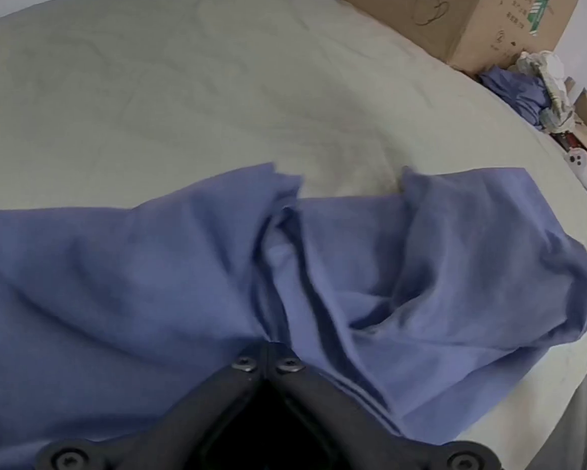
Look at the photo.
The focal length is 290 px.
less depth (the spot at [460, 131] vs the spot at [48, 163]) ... spot at [48, 163]
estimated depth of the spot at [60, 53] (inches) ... 9.5
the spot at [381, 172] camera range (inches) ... 8.8
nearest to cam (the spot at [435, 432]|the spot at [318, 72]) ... spot at [435, 432]
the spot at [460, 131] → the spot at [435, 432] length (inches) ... 13.6
